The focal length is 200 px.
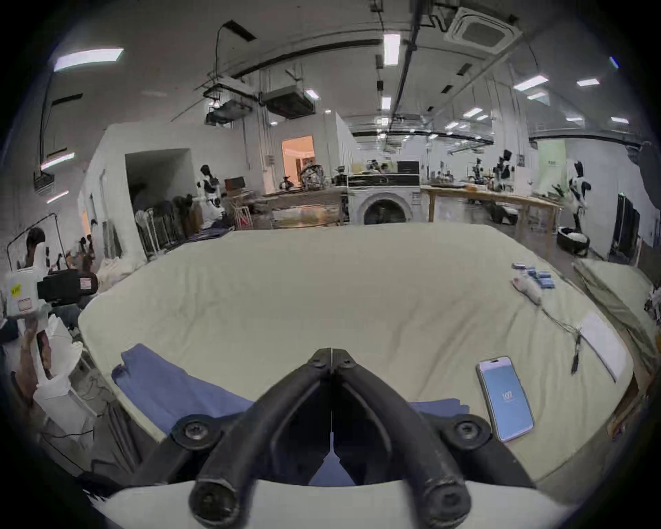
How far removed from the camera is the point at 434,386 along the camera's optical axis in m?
0.237

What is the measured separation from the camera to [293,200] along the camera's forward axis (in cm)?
172.0

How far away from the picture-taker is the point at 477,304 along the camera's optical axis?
14.79 inches

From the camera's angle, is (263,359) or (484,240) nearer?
(263,359)

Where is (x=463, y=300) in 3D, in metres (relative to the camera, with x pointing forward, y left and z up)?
(0.401, -0.323, -0.088)

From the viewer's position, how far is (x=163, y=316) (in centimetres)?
43.3

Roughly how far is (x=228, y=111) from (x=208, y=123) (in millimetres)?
847

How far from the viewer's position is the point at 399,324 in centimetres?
37.4

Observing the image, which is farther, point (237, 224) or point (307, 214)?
point (237, 224)

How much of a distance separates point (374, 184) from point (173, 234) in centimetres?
506.5

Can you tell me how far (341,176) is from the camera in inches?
107.10

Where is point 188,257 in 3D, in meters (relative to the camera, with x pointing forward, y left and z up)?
(0.863, 0.756, 0.039)

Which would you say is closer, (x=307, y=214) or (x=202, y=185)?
(x=307, y=214)

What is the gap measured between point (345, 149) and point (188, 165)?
17.201 ft

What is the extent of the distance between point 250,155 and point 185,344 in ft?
22.073

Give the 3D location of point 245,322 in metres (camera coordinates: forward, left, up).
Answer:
(0.420, 0.199, -0.136)

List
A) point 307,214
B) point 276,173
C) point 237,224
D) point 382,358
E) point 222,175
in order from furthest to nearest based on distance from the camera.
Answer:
point 276,173 → point 222,175 → point 237,224 → point 307,214 → point 382,358

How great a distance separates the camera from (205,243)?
106.2cm

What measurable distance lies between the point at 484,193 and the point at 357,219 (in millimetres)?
1134

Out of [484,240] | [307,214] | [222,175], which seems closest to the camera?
[484,240]

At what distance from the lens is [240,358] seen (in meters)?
0.325

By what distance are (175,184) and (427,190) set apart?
6.095 metres

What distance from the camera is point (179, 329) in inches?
15.53
